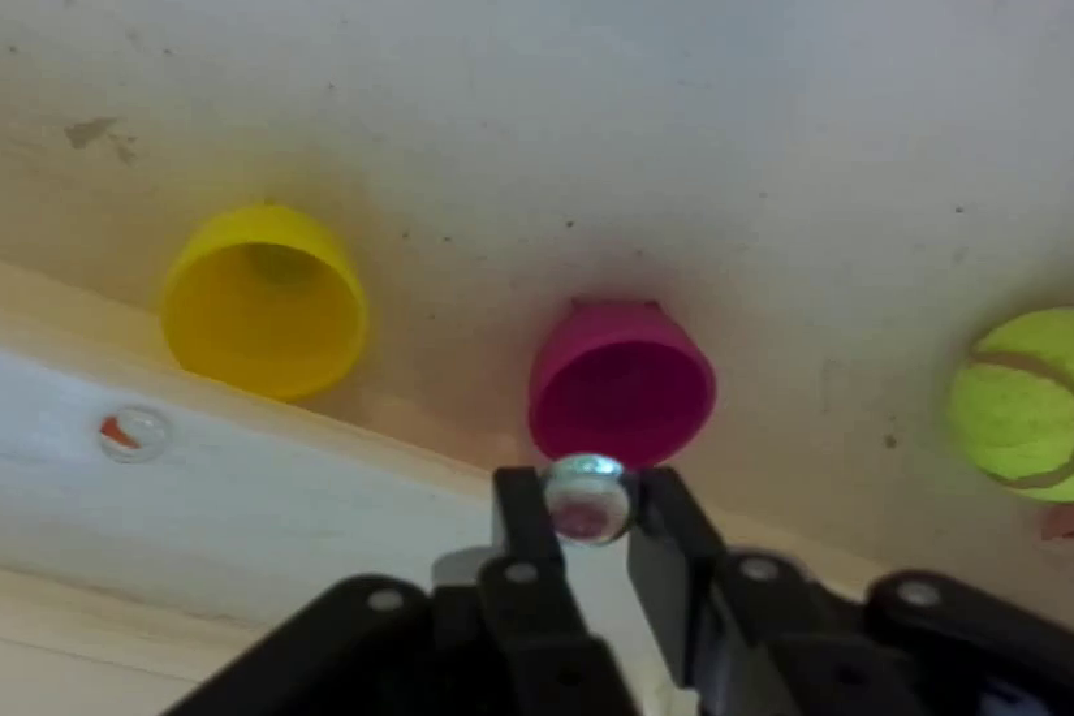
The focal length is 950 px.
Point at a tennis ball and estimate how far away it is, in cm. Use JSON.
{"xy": [1064, 404], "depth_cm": 28.6}
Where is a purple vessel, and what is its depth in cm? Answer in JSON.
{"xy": [617, 383], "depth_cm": 32.4}
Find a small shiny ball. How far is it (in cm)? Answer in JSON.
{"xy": [585, 520], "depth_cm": 17.0}
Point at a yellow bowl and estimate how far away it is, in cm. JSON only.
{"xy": [263, 311], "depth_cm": 29.4}
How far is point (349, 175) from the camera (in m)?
0.281
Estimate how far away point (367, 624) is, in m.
0.114
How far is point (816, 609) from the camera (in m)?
0.119
